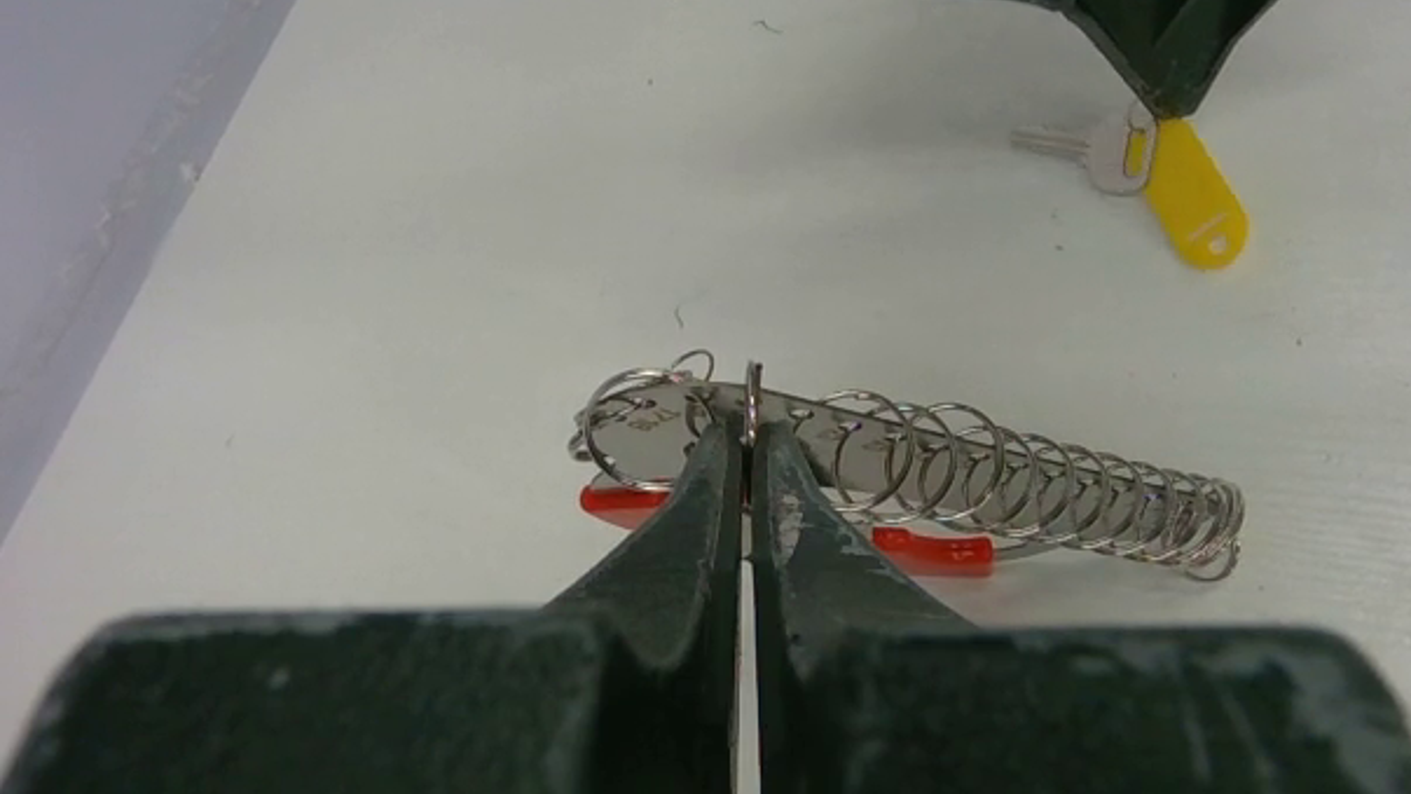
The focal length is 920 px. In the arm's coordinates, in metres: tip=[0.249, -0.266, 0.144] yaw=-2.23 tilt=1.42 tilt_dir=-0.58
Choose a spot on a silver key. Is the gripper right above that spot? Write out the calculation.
Silver key: at (1100, 148)
Spot straight below the gripper: (975, 604)
Error right in the picture ~ 0.058 m
Error up in the picture ~ 0.135 m
Picture right, in the arm's axes = (cos(yaw), sin(yaw)) = (cos(-2.23), sin(-2.23)) = (-0.612, -0.790)
Picture up, in the arm's axes = (-sin(yaw), cos(yaw)) = (0.790, -0.612)
Move = error right * picture right + error up * picture up = 0.058 * (-0.612, -0.790) + 0.135 * (0.790, -0.612) = (0.071, -0.128) m
New position = tip + move = (0.249, -0.266) + (0.071, -0.128) = (0.320, -0.394) m
Length of the move = sqrt(0.071**2 + (-0.128)**2) = 0.146 m
Lined up (within 0.02 m)? 0.146 >= 0.02, so no
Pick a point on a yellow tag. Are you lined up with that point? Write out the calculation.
Yellow tag: at (1194, 202)
Spot straight below the gripper: (975, 604)
Error right in the picture ~ 0.080 m
Error up in the picture ~ 0.100 m
Picture right, in the arm's axes = (cos(yaw), sin(yaw)) = (cos(-2.23), sin(-2.23)) = (-0.612, -0.790)
Picture up, in the arm's axes = (-sin(yaw), cos(yaw)) = (0.790, -0.612)
Move = error right * picture right + error up * picture up = 0.080 * (-0.612, -0.790) + 0.100 * (0.790, -0.612) = (0.030, -0.124) m
New position = tip + move = (0.249, -0.266) + (0.030, -0.124) = (0.279, -0.390) m
Length of the move = sqrt(0.030**2 + (-0.124)**2) = 0.128 m
Lined up (within 0.02 m)? 0.128 >= 0.02, so no
